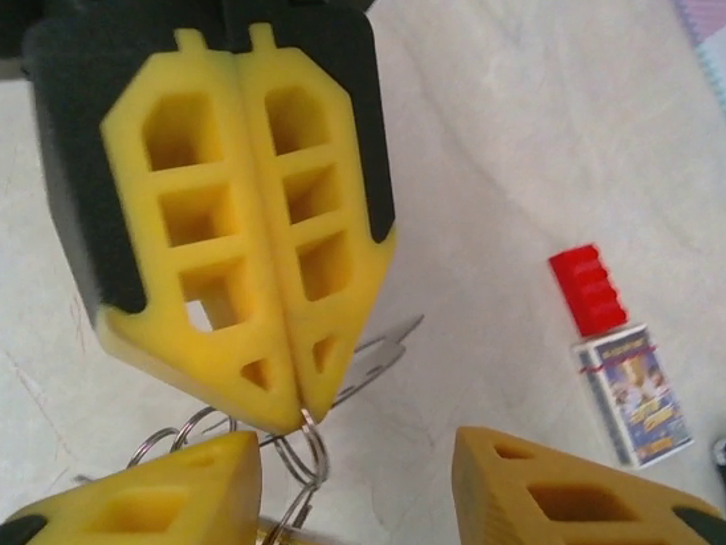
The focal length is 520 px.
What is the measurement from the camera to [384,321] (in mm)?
335

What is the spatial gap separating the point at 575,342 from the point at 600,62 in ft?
0.936

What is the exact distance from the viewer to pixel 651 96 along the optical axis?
508 millimetres

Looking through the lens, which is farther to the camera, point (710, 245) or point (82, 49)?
point (710, 245)

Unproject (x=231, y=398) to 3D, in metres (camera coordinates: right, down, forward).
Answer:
(-0.020, 0.019, 0.079)

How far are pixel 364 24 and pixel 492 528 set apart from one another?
0.256 feet

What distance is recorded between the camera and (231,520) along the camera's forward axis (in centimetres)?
7.4

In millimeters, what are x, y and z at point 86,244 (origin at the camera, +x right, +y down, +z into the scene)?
(-35, -4, 65)

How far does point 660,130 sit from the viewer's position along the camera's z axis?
49.6 cm

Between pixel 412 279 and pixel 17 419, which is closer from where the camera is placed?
pixel 17 419

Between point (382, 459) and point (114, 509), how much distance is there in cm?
25.4

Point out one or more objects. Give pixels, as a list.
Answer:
- keyring (383, 348)

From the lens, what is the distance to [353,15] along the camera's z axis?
3.27 inches

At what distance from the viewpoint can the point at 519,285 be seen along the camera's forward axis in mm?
382

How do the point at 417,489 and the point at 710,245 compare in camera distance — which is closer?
the point at 417,489

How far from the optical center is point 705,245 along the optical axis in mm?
467

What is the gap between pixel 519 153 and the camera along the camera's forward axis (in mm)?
423

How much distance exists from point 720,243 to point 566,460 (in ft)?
1.629
